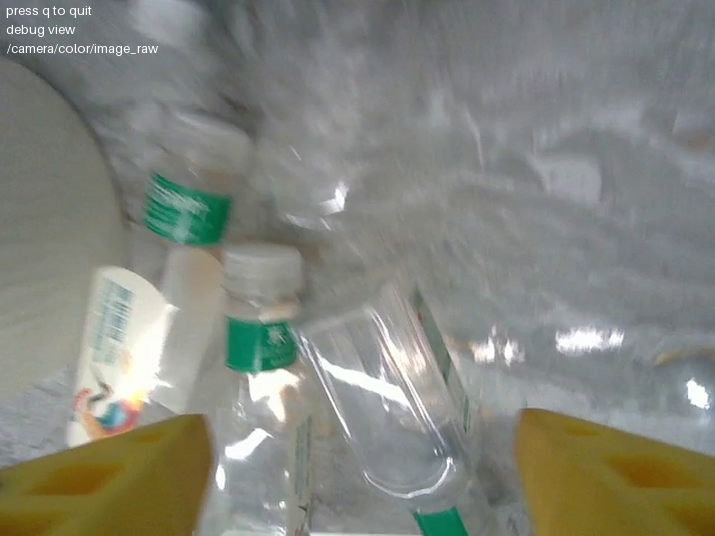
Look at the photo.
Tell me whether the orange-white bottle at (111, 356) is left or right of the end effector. left
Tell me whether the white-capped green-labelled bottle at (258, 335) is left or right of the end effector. left
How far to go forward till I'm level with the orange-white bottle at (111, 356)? 11.1cm
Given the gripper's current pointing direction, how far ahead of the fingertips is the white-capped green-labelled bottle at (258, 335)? 10.9cm
